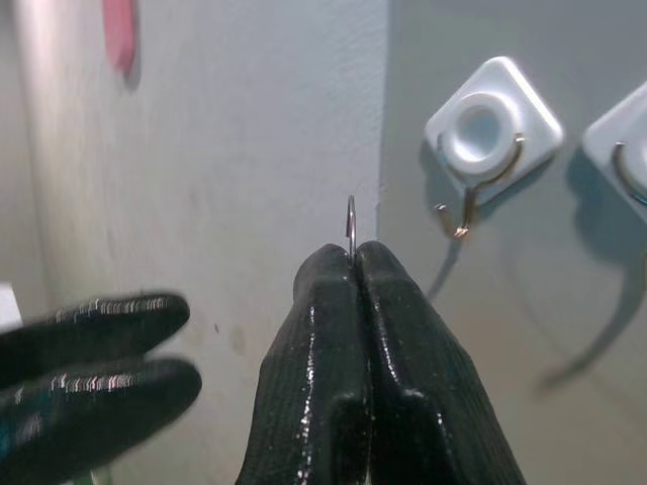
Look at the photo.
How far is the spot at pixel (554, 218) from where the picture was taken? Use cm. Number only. 13.6
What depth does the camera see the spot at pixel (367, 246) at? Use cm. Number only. 9.4
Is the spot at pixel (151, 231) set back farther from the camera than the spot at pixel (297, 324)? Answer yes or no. Yes
